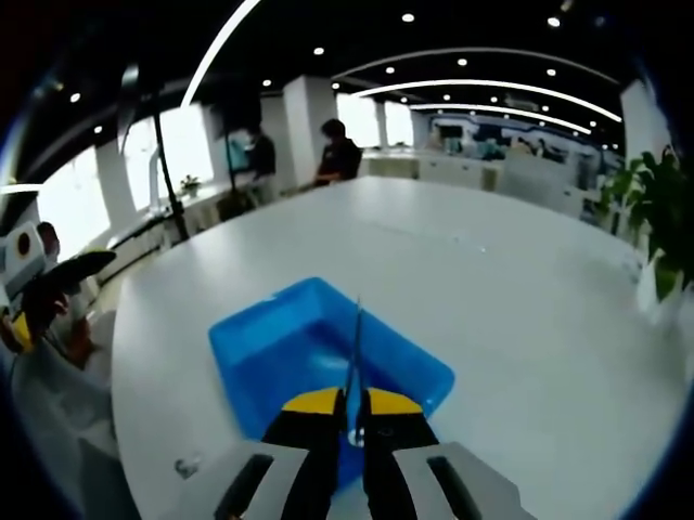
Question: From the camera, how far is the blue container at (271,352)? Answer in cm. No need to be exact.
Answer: 22 cm

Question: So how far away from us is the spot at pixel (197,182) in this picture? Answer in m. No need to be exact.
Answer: 2.37 m

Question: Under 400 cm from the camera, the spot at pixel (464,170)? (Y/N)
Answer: Y

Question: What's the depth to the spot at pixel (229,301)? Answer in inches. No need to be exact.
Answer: 12 in

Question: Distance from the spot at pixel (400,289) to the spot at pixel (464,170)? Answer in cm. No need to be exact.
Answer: 243 cm

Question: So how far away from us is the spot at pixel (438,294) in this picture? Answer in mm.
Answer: 284 mm

